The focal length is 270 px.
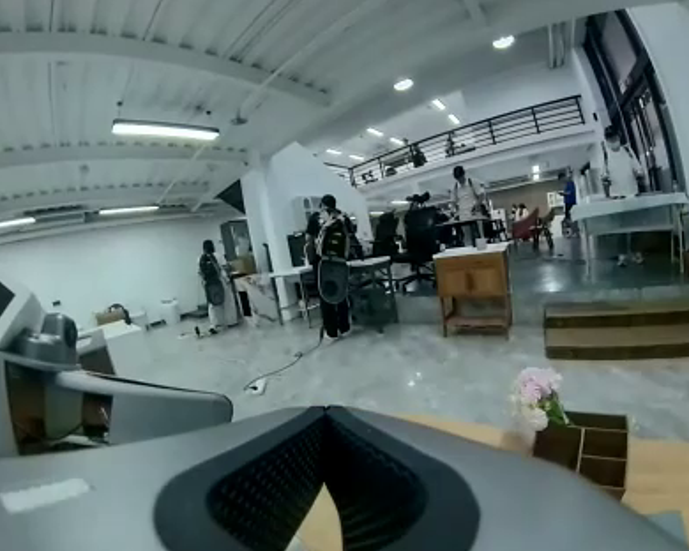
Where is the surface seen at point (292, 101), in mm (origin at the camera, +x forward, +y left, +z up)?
(2758, 584, 2035)

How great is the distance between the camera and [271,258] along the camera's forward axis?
4.002m

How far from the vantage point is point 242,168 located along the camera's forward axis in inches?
162.61

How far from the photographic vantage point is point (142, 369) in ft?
7.311

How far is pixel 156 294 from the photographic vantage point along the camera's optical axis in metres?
4.781

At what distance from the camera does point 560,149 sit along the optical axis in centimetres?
482.2

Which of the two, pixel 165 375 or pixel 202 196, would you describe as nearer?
pixel 165 375

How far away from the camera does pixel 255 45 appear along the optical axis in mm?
1735

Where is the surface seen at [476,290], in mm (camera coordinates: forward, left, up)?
(2043, -1058, -119)

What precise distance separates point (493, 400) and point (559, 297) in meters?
1.255

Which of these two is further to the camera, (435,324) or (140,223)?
(140,223)

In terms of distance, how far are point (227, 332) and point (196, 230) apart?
9.077ft

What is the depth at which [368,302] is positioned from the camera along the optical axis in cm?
298.2

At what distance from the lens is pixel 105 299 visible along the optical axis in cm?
416.9

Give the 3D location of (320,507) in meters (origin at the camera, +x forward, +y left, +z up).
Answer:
(0.444, 0.042, -0.478)

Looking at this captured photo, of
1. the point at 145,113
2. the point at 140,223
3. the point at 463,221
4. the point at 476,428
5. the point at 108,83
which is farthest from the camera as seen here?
the point at 140,223

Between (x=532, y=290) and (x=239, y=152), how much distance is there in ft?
13.920

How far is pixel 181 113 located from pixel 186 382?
2845 mm

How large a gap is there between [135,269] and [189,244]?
1257 millimetres

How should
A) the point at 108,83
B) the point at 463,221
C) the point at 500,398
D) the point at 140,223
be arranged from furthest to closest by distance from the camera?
the point at 140,223 > the point at 463,221 > the point at 108,83 > the point at 500,398

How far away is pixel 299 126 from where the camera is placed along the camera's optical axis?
3109mm

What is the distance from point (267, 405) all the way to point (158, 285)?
463.1 cm

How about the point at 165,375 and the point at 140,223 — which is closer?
the point at 165,375
